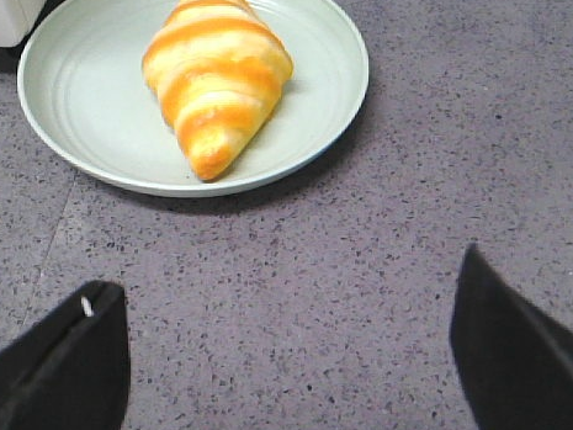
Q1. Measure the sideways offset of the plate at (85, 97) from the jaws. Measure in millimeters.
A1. 115 millimeters to the left

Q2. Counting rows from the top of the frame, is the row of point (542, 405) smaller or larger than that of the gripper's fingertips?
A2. larger

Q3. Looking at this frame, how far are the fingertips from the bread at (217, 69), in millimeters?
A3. roughly 216 millimeters

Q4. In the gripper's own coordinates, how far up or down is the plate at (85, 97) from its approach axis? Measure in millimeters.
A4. 23 millimeters down

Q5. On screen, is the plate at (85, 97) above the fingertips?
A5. yes

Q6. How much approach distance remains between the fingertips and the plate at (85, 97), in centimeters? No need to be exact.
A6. roughly 24 centimeters

